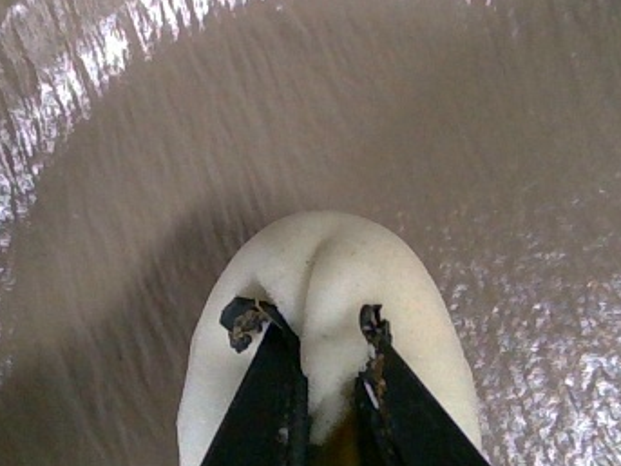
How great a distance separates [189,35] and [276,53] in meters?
0.02

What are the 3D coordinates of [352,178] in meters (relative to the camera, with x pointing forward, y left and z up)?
(0.140, -0.008, 0.011)

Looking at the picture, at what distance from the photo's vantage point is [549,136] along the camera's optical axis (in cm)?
14.3

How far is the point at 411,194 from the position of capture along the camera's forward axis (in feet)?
0.46

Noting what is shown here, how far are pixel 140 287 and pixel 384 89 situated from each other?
0.06m

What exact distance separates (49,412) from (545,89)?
0.11m

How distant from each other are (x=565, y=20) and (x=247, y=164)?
0.07 m

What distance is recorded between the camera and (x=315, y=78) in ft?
0.47

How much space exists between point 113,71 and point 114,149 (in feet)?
0.05

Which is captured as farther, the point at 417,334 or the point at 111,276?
the point at 111,276

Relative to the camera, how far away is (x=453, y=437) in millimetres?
79

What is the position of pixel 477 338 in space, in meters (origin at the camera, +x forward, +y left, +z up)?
(0.134, -0.030, -0.019)

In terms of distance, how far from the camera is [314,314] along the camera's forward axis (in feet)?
0.29

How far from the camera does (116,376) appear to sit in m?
0.13

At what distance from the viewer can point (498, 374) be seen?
13.2 centimetres

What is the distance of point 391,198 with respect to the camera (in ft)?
0.46

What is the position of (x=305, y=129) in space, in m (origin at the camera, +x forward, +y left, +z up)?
(0.141, 0.001, 0.020)

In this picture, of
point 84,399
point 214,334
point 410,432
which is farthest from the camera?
point 84,399

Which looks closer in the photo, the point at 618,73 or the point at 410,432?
the point at 410,432

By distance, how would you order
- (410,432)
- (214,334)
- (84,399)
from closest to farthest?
(410,432), (214,334), (84,399)

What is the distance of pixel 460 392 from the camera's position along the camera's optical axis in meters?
0.10

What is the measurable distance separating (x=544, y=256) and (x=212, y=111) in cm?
6.8

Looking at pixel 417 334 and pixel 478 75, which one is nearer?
pixel 417 334
